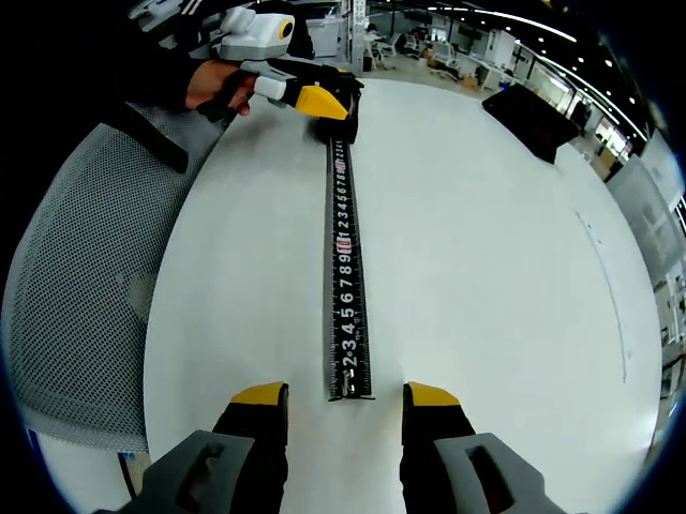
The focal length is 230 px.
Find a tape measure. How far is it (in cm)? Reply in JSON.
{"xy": [346, 334], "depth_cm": 13.6}
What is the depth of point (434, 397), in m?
0.085
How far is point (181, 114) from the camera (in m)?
0.208
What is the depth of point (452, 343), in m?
0.143
